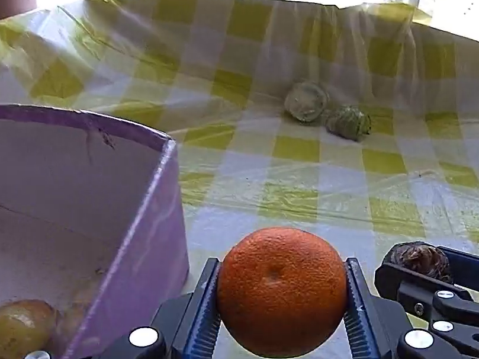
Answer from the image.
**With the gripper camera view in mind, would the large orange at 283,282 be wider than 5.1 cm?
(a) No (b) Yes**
a

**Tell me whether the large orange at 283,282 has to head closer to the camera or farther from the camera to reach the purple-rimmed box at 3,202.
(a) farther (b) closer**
a

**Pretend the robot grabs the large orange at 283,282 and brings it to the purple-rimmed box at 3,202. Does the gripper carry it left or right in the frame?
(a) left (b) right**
a

